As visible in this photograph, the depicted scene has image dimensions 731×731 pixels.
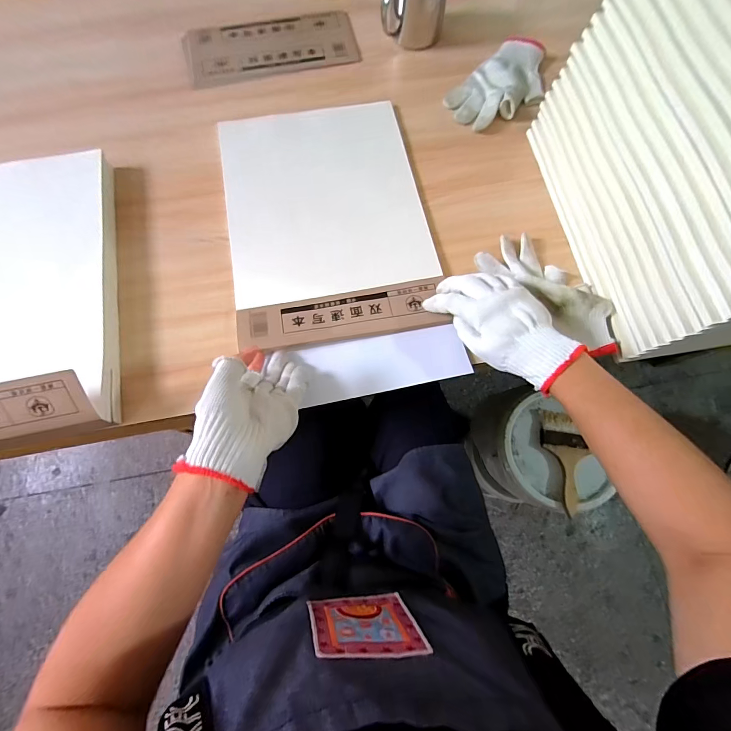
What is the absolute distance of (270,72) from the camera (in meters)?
0.58

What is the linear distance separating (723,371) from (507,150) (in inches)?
50.28

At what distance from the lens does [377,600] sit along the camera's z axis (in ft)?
1.04

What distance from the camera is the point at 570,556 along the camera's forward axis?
114.6cm

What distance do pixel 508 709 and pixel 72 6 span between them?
113.2cm

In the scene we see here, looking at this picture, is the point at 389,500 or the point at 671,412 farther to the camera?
the point at 671,412

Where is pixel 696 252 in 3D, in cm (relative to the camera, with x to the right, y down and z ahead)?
(30.7, -10.5, 33.8)

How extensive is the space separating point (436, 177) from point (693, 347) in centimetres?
108.1

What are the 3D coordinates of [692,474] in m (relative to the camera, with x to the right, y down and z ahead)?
(0.263, 0.088, 0.294)

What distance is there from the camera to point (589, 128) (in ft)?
1.43

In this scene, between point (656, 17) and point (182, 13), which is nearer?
point (656, 17)

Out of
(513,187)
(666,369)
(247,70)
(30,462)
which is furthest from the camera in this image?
(666,369)

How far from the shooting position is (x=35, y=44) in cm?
63.5

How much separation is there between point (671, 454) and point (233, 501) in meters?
0.36

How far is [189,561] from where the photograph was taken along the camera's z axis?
0.28m

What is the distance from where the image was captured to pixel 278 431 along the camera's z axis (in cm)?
33.0

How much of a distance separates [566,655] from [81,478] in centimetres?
157.3

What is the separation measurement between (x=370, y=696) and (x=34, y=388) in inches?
15.44

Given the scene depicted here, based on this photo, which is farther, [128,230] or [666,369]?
[666,369]

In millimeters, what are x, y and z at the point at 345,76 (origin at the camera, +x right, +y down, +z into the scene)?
(-32, -466, 590)

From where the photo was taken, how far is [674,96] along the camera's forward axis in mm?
337

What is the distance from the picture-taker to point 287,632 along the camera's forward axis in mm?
266

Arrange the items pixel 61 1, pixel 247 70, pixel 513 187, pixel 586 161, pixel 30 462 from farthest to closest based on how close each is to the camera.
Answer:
pixel 30 462 → pixel 61 1 → pixel 247 70 → pixel 513 187 → pixel 586 161
